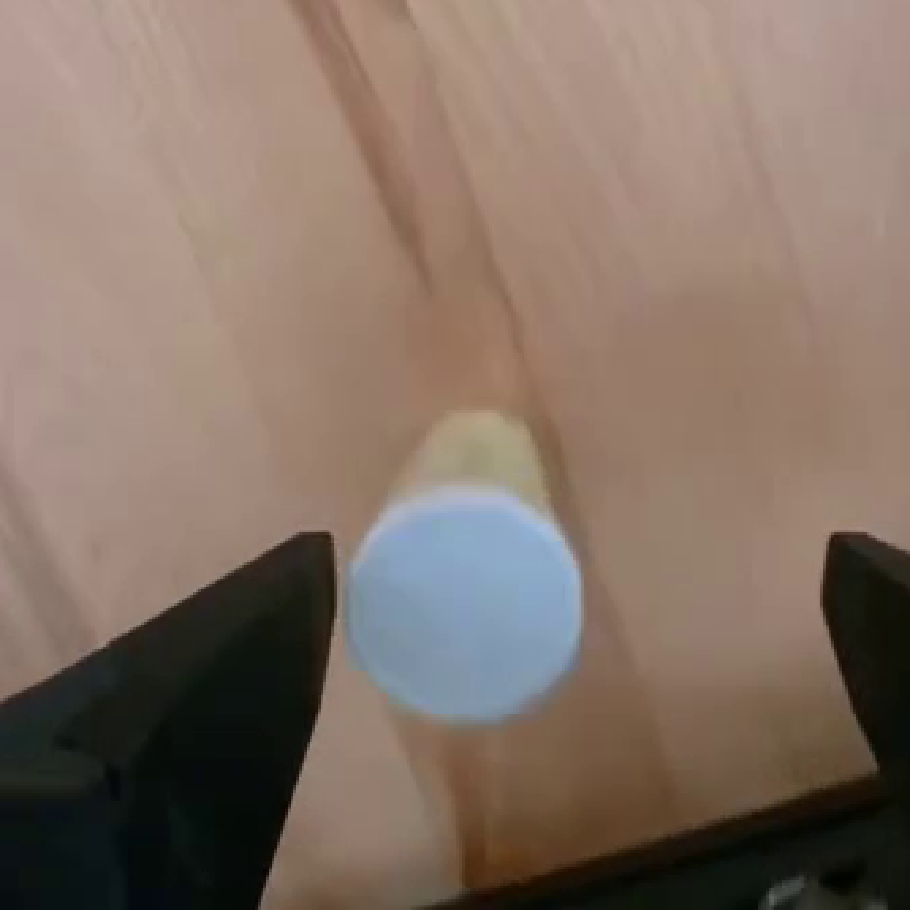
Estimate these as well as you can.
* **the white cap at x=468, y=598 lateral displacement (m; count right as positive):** -0.016
